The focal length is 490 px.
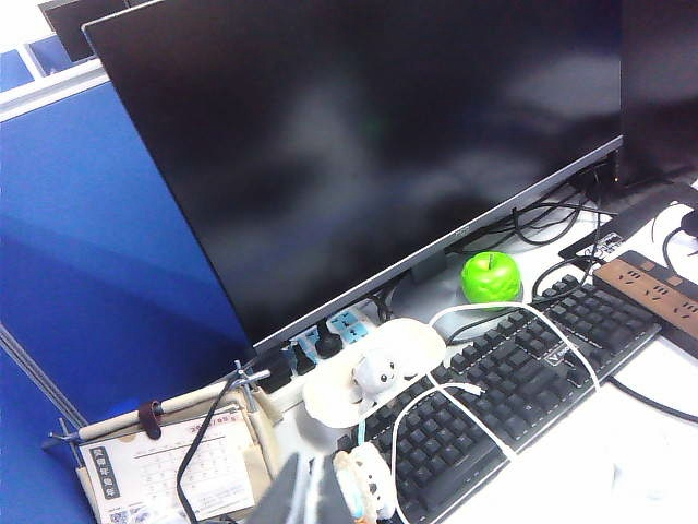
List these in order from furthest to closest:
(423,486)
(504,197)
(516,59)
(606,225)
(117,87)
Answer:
(606,225), (504,197), (516,59), (423,486), (117,87)

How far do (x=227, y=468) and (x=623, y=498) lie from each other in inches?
15.67

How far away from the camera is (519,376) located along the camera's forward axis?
0.57 metres

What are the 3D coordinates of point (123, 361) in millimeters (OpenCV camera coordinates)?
(-312, 131, 663)

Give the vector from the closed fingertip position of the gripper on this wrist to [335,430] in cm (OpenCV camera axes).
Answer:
(-2.0, 17.2, 52.8)

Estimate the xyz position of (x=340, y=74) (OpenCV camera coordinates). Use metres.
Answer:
(-0.017, -0.187, 0.493)

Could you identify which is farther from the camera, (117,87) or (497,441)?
(497,441)

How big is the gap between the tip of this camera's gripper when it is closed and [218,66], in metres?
0.42

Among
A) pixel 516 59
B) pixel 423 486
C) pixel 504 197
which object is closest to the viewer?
pixel 423 486

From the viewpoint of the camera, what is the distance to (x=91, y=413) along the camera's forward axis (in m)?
0.67

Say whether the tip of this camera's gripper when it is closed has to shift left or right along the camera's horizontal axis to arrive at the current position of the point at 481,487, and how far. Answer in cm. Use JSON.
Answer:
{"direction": "right", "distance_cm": 13.6}

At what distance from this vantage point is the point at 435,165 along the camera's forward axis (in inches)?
23.40

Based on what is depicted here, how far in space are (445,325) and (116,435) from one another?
42.9 centimetres

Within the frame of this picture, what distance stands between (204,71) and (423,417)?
42.1 cm

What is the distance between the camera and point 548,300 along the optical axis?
0.66 metres

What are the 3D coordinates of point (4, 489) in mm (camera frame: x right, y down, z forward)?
(-293, 188, 408)

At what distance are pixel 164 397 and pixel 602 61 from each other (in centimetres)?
76.2

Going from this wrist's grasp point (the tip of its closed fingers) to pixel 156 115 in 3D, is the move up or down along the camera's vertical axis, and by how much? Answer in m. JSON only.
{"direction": "up", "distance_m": 0.167}

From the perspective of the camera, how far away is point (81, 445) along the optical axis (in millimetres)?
520

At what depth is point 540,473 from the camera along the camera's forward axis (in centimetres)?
51.3

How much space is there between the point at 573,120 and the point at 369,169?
0.32 m

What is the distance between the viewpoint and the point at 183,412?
1.723 feet

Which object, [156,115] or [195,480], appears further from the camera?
[195,480]

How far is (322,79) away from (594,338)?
0.43 m

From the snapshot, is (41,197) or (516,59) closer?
(41,197)

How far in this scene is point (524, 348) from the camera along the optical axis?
0.61 meters

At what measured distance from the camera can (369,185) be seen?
0.56m
